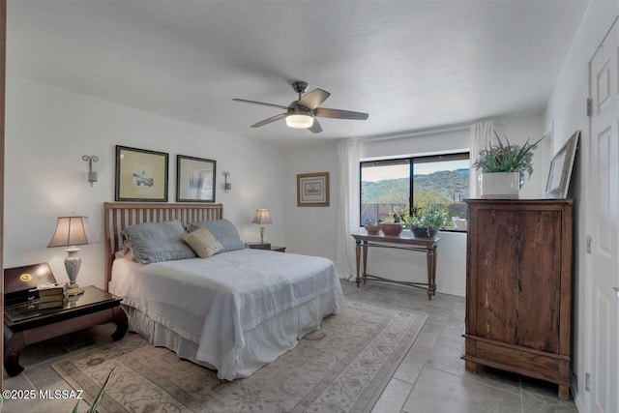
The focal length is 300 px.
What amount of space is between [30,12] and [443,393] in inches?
140

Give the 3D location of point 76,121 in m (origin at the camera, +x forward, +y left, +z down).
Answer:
(3.06, 2.40, -0.88)

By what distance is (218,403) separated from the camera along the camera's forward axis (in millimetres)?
1877

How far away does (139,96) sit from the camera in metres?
3.12

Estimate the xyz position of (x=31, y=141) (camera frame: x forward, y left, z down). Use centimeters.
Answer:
(277, 259, -60)

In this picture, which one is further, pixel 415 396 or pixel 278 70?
pixel 278 70

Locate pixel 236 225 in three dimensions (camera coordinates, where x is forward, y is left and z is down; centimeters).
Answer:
(486, 119, 32)

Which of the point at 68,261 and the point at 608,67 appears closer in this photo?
the point at 608,67

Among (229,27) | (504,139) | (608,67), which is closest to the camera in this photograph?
(608,67)

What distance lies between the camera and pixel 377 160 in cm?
498

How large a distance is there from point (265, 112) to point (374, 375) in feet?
9.69

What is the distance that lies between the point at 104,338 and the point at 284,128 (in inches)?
125

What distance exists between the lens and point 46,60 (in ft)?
7.77

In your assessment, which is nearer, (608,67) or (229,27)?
(608,67)

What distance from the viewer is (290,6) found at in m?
1.73

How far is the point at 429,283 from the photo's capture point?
3.96m

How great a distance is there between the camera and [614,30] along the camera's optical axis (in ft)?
4.42

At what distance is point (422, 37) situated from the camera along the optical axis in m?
2.01

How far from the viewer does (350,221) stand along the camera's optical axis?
16.2 ft

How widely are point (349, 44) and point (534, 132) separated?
2.89 metres

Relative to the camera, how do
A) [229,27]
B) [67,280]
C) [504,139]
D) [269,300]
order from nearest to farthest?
[229,27], [269,300], [67,280], [504,139]

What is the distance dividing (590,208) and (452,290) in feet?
9.18

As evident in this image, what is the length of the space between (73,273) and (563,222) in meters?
3.90
